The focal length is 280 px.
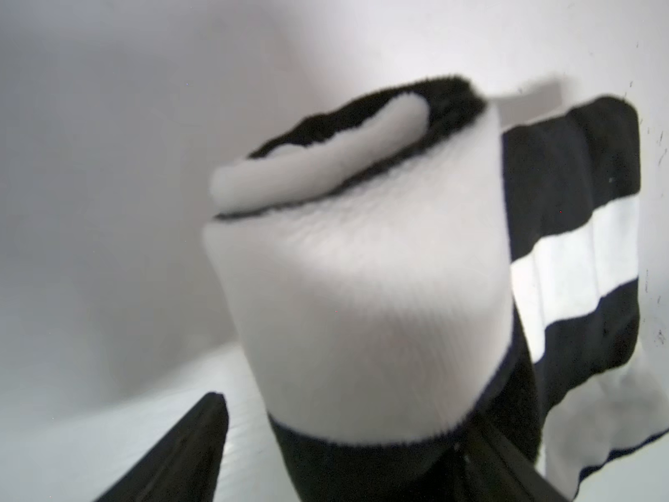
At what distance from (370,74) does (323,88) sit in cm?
2.8

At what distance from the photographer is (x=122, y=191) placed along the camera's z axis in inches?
4.05

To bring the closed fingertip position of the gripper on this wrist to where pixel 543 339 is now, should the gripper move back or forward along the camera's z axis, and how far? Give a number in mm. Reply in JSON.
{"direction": "forward", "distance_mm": 88}

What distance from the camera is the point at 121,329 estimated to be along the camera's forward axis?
105 mm

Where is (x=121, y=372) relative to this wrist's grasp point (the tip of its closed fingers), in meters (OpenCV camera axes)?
(-0.080, -0.007, 0.009)

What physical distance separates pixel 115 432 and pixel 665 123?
47.1 centimetres

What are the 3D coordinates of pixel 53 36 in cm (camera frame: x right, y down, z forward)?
(-9.4, -6.7, 9.3)

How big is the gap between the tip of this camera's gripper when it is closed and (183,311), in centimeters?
6.8

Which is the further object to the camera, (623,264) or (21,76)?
(623,264)

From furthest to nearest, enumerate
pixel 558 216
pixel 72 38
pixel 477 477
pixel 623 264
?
pixel 623 264, pixel 558 216, pixel 72 38, pixel 477 477

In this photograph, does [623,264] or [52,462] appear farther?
[623,264]

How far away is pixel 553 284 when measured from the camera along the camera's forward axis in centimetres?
18.2

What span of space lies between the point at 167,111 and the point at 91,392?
0.101 meters

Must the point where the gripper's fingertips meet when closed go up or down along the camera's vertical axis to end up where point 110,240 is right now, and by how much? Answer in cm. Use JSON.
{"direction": "up", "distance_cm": 5.2}

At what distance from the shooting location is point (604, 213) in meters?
0.203

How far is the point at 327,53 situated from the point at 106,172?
10.3 centimetres

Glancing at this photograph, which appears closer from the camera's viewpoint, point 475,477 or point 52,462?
point 475,477

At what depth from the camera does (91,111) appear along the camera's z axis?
3.87 inches

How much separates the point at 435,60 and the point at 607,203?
0.553ft

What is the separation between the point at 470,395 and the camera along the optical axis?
0.213 feet

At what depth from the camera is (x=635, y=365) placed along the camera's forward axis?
22.6 centimetres

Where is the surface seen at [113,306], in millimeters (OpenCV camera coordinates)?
(-81, 19, 104)

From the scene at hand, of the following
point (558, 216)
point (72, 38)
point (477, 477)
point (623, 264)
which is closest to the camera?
point (477, 477)

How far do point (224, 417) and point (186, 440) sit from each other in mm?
24

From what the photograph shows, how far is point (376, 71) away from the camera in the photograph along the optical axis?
14.0 cm

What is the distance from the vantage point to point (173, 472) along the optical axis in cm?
6.7

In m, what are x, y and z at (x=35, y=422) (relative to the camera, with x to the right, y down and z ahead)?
(-0.101, 0.054, 0.097)
